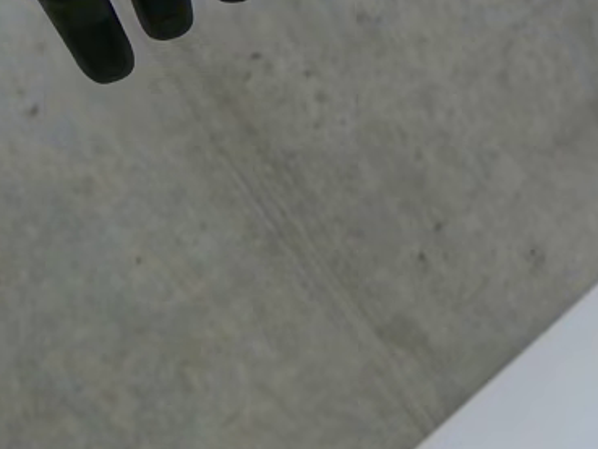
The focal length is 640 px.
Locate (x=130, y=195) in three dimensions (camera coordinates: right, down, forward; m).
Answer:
(-0.160, -0.028, 0.624)

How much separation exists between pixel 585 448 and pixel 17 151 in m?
0.546

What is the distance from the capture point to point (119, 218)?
0.619m

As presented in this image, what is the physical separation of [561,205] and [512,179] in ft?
0.223

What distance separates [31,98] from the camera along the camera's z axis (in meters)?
0.617

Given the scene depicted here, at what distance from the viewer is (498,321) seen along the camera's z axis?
68.2 centimetres

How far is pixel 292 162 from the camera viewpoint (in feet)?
2.161

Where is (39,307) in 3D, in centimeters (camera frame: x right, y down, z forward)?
(-23.3, 7.5, 59.7)

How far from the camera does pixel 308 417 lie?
2.072 ft

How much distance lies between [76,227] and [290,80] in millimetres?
257

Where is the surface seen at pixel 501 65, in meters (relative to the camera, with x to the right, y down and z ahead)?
(0.235, -0.185, 0.719)

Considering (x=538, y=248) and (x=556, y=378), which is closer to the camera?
(x=556, y=378)

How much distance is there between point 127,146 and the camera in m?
0.629

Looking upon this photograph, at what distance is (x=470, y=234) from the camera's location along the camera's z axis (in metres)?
0.687

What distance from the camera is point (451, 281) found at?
677mm

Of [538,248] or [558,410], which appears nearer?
[558,410]

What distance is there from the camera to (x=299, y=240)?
65.1cm

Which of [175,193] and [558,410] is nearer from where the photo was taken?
[558,410]

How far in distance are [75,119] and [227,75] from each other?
0.152 metres

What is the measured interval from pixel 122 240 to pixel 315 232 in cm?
18.7

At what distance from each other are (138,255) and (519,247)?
1.332ft
